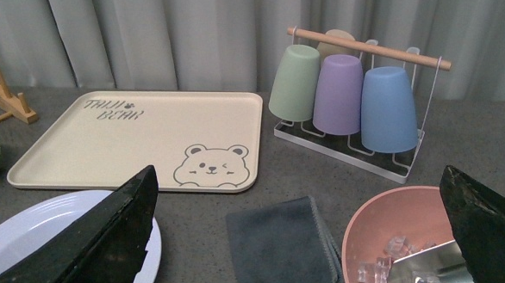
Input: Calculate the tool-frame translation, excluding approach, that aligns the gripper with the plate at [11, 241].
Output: left: 0.304 meters, then down: 0.276 meters
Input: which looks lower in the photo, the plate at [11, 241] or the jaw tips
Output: the plate at [11, 241]
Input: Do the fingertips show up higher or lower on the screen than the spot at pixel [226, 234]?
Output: higher
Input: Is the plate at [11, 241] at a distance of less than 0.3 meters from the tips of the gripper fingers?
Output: no
